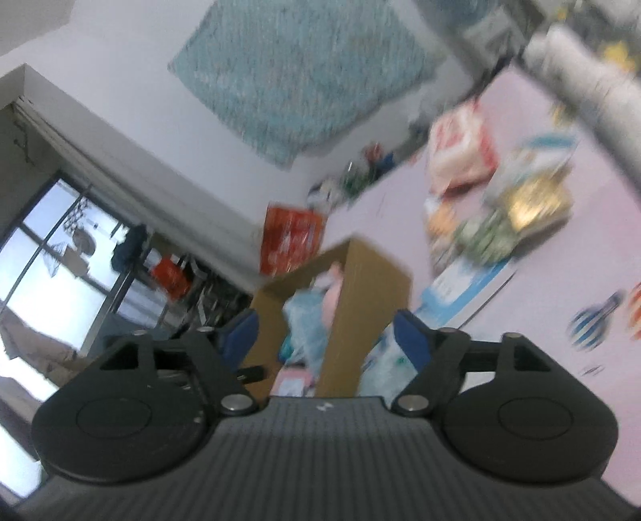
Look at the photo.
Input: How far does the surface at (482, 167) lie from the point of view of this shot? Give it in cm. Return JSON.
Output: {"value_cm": 40.2}
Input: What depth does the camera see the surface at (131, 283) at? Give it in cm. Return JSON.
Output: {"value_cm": 272.0}
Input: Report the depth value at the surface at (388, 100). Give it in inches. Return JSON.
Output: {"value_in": 57.4}
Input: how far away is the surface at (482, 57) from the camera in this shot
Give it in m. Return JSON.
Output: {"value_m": 1.010}
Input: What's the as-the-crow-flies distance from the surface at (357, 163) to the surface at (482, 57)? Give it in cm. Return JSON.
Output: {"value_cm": 98.2}
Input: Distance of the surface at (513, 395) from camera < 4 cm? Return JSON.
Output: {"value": false}
